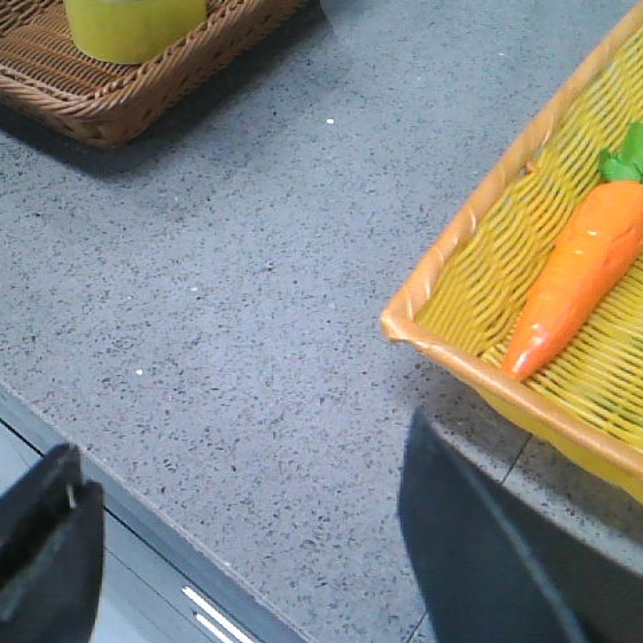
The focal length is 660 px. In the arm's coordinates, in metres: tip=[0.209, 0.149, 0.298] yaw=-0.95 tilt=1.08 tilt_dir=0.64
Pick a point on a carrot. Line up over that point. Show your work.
Carrot: at (579, 273)
Spot straight below the gripper: below the picture
Gap right in the picture ≈ 0.160 m
Gap up in the picture ≈ 0.174 m
Picture right, in the arm's axes = (cos(yaw), sin(yaw)) = (cos(-0.95), sin(-0.95)) = (0.582, -0.813)
Picture up, in the arm's axes = (-sin(yaw), cos(yaw)) = (0.813, 0.582)
Move = gap right · picture right + gap up · picture up = 0.160 · (0.582, -0.813) + 0.174 · (0.813, 0.582) = (0.235, -0.029) m
Target = tip + move = (0.209, 0.149) + (0.235, -0.029) = (0.444, 0.120) m
Distance to move = √(0.235² + (-0.029)²) = 0.237 m
Lined up before the move (within 0.02 m)? 0.237 ≥ 0.02, so no
